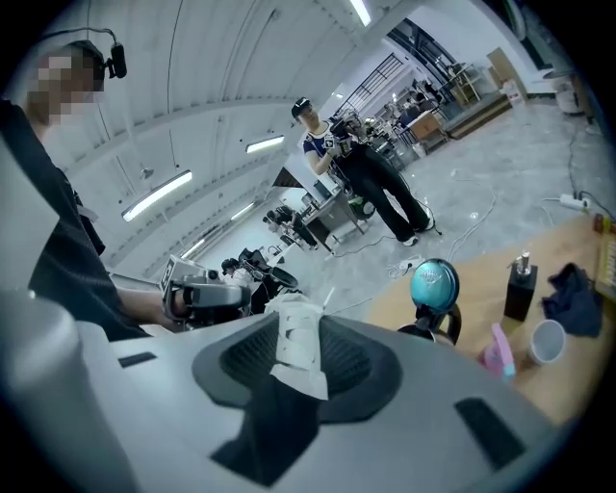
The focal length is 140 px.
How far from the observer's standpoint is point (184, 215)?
2815mm

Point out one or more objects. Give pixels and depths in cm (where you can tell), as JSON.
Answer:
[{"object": "white tea bag", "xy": [295, 346], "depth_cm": 9.8}, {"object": "teapot", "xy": [436, 329]}]

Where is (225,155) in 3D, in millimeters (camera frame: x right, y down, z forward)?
(-1495, -1797, 2424)

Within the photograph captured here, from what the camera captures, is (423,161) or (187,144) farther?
(423,161)

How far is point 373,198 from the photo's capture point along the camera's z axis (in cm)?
113.1

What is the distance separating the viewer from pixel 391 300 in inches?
19.06

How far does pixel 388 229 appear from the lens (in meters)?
1.715

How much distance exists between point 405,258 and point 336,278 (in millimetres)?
920

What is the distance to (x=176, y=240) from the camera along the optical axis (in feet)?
10.674

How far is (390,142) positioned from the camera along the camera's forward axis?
110.43 inches

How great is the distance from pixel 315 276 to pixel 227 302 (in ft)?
7.575

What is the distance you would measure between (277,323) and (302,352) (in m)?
0.030

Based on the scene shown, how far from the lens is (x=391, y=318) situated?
43.0 centimetres

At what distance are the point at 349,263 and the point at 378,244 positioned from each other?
17.80 inches

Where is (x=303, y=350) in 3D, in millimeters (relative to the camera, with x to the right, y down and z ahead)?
(2, 79, 97)

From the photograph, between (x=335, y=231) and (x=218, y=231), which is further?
(x=218, y=231)

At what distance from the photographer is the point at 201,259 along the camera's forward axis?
12.743ft

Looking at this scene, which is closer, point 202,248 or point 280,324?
point 280,324
